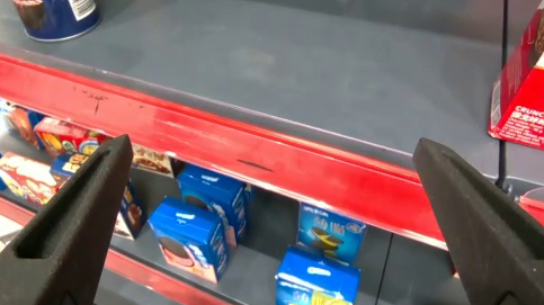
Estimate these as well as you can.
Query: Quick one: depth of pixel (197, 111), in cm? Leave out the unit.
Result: 26
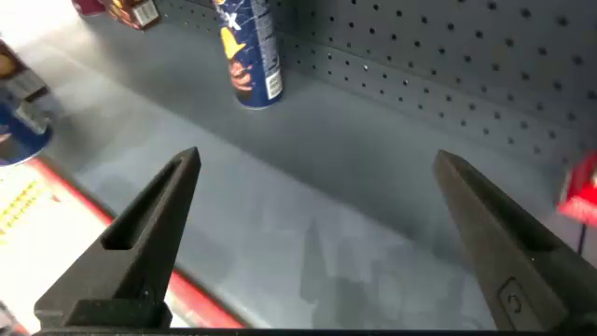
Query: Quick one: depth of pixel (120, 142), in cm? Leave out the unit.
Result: 40
